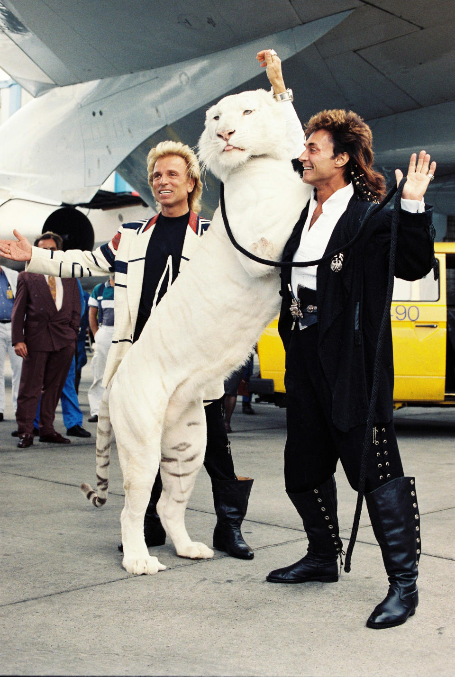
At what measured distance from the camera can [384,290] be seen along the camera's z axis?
256 centimetres

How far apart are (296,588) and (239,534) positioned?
537 millimetres

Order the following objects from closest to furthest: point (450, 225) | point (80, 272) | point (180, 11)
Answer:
1. point (80, 272)
2. point (180, 11)
3. point (450, 225)

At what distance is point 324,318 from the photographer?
2.52m

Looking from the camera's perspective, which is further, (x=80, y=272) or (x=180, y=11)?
(x=180, y=11)

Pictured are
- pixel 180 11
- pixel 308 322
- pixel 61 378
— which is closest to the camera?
pixel 308 322

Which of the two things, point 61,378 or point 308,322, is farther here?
point 61,378

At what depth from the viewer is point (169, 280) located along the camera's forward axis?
10.8 feet

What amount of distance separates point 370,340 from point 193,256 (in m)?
0.80

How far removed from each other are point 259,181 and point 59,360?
458 centimetres

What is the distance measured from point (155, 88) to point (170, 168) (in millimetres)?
6213

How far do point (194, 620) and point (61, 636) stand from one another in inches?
17.7

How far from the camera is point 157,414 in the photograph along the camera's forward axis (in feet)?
9.59

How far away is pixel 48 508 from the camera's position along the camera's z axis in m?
4.22

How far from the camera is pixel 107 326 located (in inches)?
316

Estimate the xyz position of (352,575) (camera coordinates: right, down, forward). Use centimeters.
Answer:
(52, 99, 304)

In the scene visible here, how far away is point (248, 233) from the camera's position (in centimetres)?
258

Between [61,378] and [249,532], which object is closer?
[249,532]

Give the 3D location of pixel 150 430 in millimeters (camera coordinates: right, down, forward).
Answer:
(-306, 367, 2912)

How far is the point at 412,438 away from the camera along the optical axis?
23.4ft

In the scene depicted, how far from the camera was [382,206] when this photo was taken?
97.1 inches

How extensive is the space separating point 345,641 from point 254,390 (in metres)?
5.04

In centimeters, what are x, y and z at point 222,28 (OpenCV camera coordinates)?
(-6, -349, 824)
